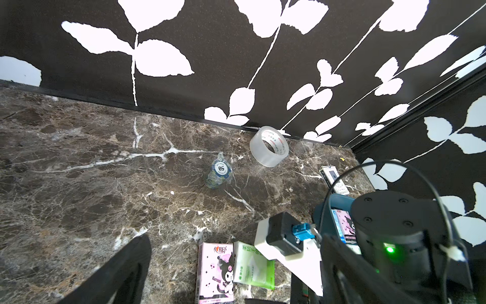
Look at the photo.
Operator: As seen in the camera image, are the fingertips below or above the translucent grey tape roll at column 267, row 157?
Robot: In the camera image, the fingertips are below the translucent grey tape roll at column 267, row 157.
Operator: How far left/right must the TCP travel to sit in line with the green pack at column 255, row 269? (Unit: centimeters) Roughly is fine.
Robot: I'd say 3 cm to the right.
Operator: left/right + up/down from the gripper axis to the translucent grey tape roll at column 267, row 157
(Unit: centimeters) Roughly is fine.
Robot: Go 7 cm to the right and 13 cm down.
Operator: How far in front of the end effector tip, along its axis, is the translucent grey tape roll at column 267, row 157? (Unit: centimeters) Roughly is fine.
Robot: Something like 32 cm.
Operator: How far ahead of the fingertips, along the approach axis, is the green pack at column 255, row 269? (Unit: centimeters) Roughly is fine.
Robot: 10 cm or so.
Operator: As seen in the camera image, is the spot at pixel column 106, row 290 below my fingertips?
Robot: Yes.
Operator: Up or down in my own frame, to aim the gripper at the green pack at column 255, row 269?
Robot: For pointing at the green pack at column 255, row 269, the required vertical shift in the gripper frame is down.
